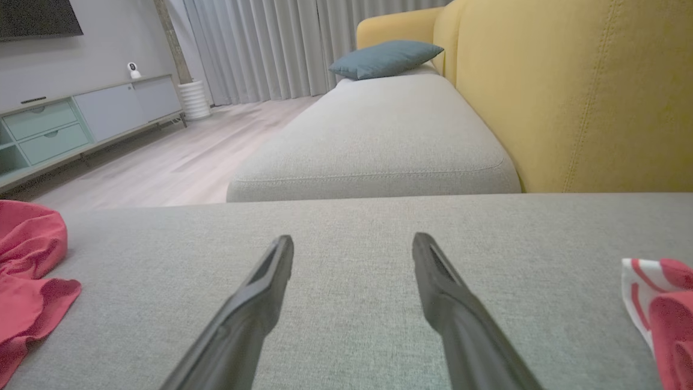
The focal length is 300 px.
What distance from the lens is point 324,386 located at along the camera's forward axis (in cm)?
14.7

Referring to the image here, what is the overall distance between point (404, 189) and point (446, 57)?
128.7cm

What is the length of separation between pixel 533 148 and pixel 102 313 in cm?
59.0

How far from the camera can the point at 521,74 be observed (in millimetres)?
547

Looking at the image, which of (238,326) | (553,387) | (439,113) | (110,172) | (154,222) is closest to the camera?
(238,326)

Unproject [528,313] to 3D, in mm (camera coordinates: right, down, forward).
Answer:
(108, 71, 168)

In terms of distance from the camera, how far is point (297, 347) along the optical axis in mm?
170

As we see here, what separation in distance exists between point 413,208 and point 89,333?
11.52 inches

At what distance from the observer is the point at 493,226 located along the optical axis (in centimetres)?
26.0

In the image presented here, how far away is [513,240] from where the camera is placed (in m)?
0.235

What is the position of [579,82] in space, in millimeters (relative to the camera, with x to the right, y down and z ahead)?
(296, -144, 379)

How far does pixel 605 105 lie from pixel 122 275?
56.7cm

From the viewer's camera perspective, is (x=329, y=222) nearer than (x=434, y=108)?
Yes

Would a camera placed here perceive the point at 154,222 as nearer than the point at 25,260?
No

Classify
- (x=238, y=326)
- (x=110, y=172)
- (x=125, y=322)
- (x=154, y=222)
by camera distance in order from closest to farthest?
(x=238, y=326), (x=125, y=322), (x=154, y=222), (x=110, y=172)

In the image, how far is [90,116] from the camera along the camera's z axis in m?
2.032

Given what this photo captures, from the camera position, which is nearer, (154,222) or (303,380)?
(303,380)

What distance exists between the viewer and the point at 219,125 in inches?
110.64

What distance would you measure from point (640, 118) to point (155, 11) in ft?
12.906

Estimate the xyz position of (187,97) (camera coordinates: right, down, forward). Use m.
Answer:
(-1.605, -0.982, 3.076)

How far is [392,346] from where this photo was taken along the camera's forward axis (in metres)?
0.161

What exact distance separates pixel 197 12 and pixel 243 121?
1715mm

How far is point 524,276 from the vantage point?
19.6 centimetres
